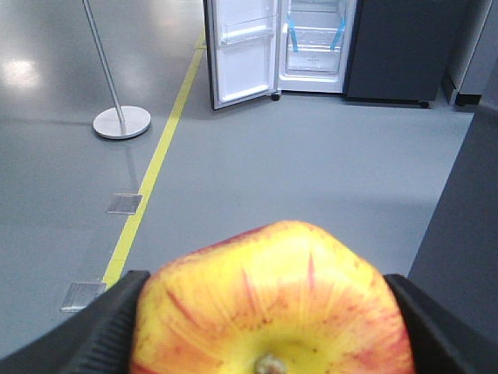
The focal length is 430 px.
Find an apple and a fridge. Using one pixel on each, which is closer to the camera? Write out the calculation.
Apple: pixel (270, 323), depth ≈ 8.9 cm
Fridge: pixel (270, 47), depth ≈ 214.4 cm
Comparison: 8.9 < 214.4
Closer to the camera: apple
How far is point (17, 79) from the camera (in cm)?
249.7
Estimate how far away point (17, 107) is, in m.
2.286
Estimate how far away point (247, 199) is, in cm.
178.4
